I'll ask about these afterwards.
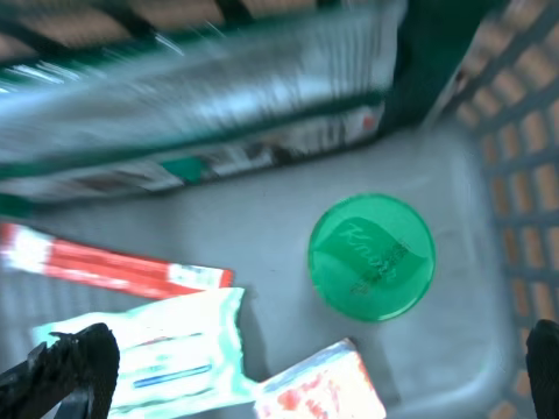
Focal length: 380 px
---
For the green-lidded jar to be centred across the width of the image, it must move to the left.
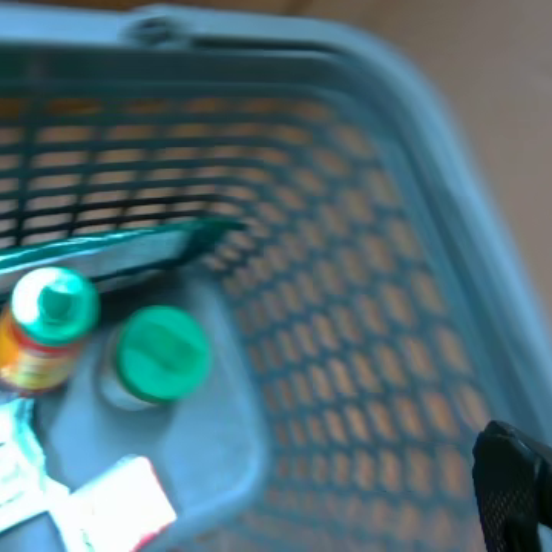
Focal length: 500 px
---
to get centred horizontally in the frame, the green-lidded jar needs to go right.
